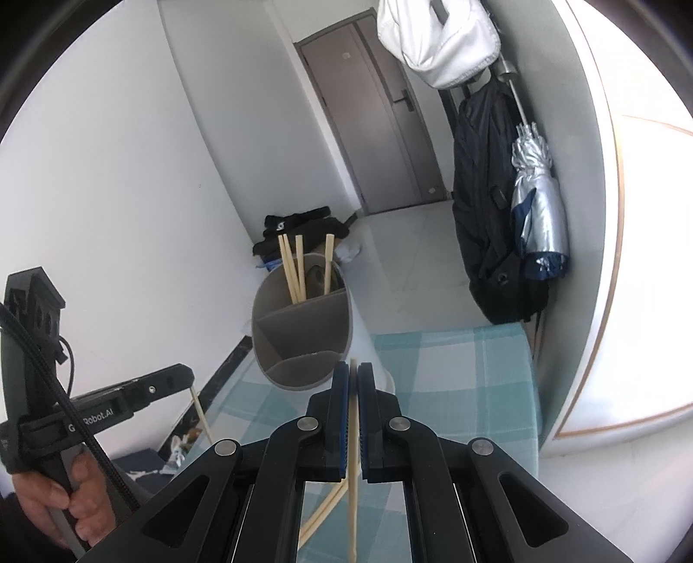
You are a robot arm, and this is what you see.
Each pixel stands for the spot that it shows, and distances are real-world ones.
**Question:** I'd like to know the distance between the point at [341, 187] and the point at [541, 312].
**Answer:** 2.28 meters.

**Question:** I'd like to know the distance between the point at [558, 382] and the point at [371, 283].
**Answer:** 1.13 meters.

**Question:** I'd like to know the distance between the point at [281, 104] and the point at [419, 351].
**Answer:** 2.15 meters.

